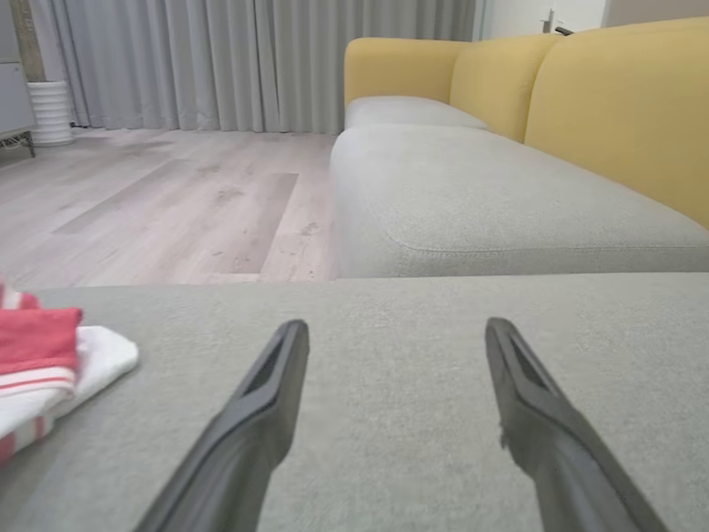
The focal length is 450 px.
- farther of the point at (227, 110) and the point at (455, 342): The point at (227, 110)
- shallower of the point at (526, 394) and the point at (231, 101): The point at (526, 394)
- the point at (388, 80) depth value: 2.71m
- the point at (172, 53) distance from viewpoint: 3.37m
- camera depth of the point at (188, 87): 3.46m
